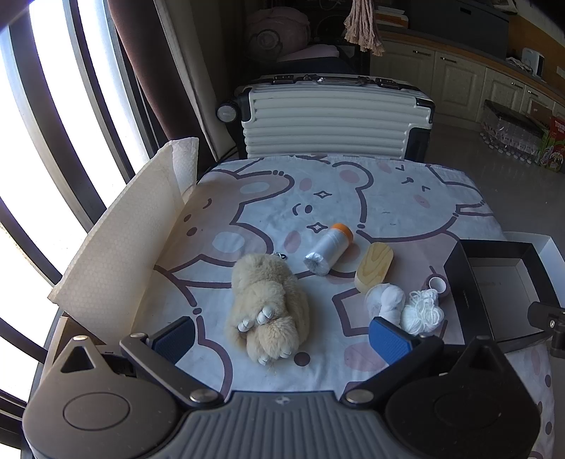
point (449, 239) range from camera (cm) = 44
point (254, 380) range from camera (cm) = 32
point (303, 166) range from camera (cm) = 61
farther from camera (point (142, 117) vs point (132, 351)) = point (142, 117)
